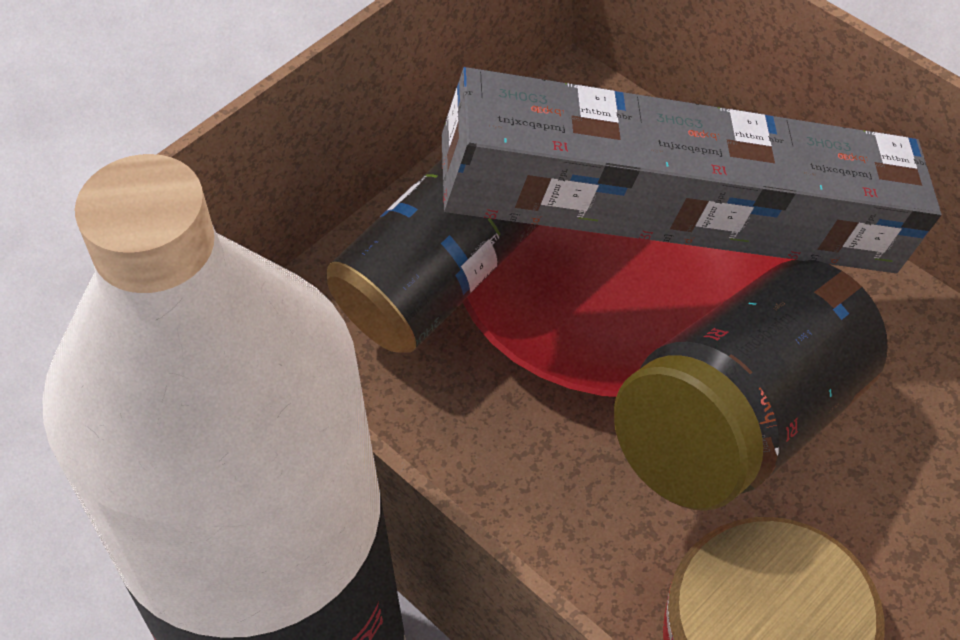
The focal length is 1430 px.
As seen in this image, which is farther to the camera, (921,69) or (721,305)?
(921,69)

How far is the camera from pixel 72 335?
14.75 inches

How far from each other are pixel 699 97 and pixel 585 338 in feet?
0.507

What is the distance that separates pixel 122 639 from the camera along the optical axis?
605 millimetres

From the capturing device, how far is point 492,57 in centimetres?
74.3

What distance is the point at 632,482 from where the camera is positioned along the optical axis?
0.638m

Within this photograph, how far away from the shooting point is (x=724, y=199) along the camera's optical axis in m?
0.570

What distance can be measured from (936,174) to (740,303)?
0.145 m

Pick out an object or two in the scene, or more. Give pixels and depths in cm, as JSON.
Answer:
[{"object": "jar", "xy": [750, 384], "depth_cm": 53.2}]

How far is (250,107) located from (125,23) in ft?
0.780

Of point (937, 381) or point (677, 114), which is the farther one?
point (937, 381)

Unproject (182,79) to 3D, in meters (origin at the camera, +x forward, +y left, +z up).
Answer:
(0.792, 0.165, 0.133)

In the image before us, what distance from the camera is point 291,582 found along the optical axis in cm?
42.1

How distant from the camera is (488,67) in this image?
2.448 ft

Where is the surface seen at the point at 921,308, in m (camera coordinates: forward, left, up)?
(0.688, -0.212, 0.006)

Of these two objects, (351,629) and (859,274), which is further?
(859,274)

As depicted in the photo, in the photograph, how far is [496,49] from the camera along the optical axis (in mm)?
742

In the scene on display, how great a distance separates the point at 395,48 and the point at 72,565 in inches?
10.90
